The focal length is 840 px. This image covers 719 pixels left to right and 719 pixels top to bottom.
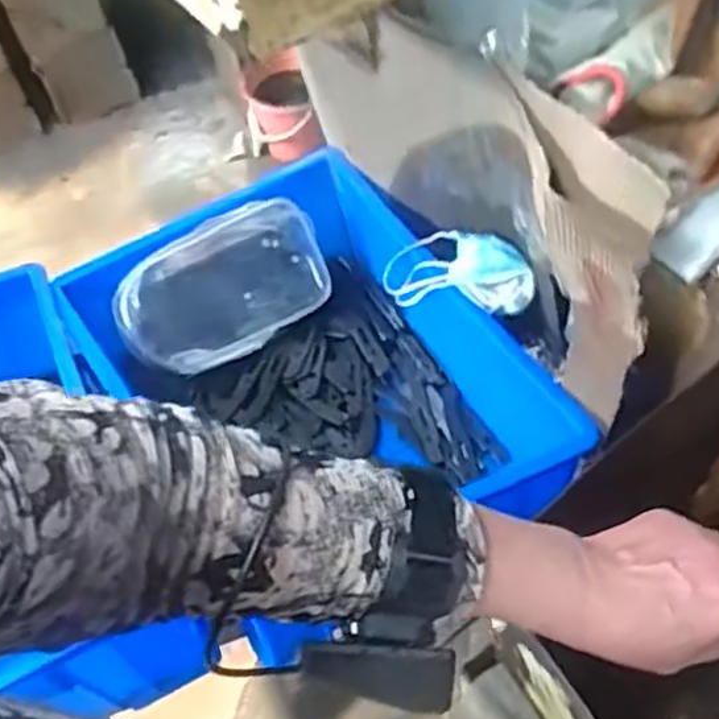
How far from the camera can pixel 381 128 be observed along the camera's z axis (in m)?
0.747

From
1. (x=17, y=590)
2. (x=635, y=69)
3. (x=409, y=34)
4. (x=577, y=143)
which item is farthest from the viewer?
(x=409, y=34)

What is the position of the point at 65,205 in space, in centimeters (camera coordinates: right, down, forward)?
(-69.6, -35.0, 216.8)

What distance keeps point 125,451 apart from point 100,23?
205.5 cm

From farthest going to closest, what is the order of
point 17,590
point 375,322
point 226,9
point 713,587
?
point 375,322 > point 226,9 > point 713,587 > point 17,590

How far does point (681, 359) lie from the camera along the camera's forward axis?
605 millimetres

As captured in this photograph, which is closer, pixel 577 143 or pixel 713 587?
pixel 713 587

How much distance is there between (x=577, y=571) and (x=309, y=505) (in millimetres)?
139

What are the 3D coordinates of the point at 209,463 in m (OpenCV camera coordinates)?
(-0.056, 0.040, 0.318)

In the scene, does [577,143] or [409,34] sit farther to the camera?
[409,34]

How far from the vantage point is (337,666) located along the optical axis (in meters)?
0.357

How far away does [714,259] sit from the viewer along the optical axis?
54.6 centimetres

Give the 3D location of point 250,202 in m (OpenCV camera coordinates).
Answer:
(-0.099, -0.140, 0.829)

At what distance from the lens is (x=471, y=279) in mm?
726

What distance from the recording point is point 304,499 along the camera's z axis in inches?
13.11

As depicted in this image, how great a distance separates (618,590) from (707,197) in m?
0.310

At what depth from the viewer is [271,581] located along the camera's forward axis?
13.03 inches

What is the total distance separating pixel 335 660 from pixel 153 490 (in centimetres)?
11.9

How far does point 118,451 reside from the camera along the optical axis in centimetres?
29.4

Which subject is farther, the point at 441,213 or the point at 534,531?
the point at 441,213

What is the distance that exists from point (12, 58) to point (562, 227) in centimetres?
185.5

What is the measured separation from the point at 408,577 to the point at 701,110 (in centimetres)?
39.1

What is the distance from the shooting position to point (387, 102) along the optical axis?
71.7cm
